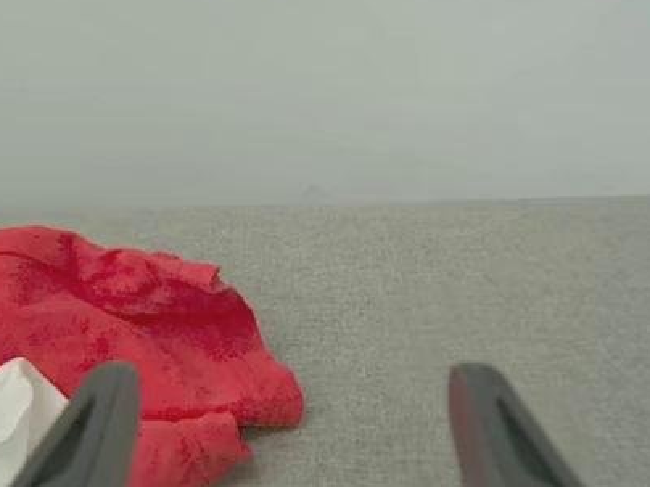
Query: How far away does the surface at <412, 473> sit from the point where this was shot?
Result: Around 25.0 cm.
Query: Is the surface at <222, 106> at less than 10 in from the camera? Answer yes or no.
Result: no
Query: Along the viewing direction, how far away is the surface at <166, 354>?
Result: Looks like 26.2 cm.
